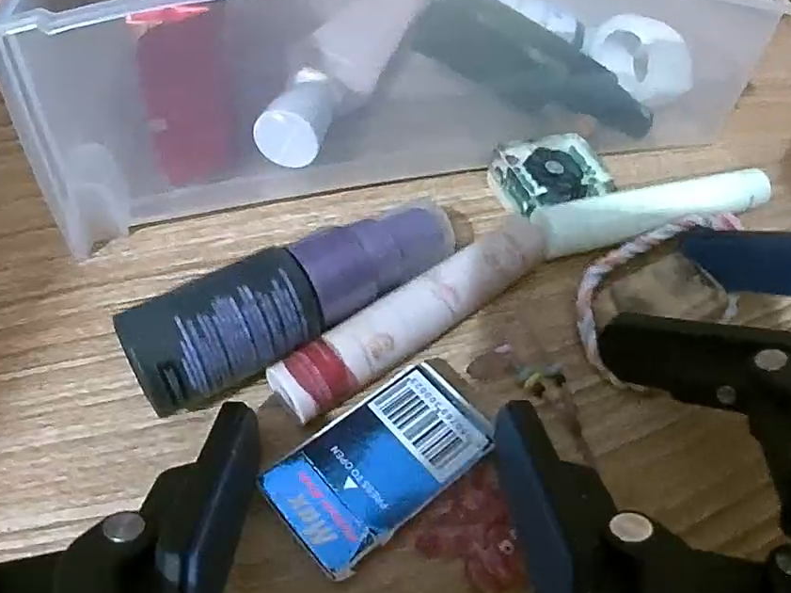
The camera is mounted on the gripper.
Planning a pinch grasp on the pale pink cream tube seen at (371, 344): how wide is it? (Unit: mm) around 15 mm
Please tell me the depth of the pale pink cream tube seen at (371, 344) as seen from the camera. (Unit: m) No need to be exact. around 0.13 m
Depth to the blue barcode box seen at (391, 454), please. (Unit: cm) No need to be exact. around 12 cm
